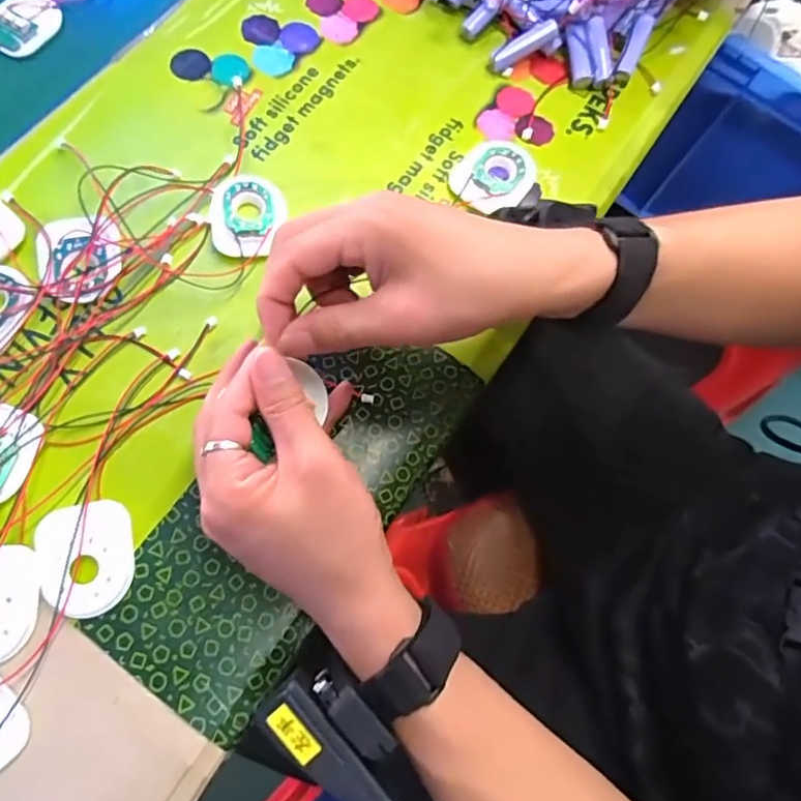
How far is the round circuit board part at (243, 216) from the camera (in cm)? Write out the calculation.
Endpoints: (247, 174), (247, 259)
Real size ≈ 5.4 cm
Apparent size = 259 - 174 = 85 px
Focal length ≈ 590 px
Distance = focal length × real size / apparent size = 590 × 5.4 / 85 = 37.5 cm
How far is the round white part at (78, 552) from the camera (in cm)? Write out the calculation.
Endpoints: (89, 502), (89, 619)
Real size ≈ 6.2 cm
Apparent size = 619 - 502 = 117 px
Distance = focal length × real size / apparent size = 590 × 6.2 / 117 = 31.3 cm
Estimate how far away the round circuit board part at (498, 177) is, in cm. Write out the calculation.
Endpoints: (448, 177), (537, 177)
Real size ≈ 6.1 cm
Apparent size = 537 - 448 = 89 px
Distance = focal length × real size / apparent size = 590 × 6.1 / 89 = 40.4 cm
